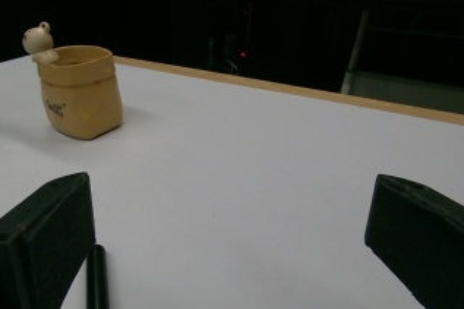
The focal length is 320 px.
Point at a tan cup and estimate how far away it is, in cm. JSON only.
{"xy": [82, 101], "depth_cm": 30.5}
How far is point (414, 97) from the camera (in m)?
1.461
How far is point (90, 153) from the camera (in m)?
0.307
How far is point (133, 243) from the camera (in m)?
0.207
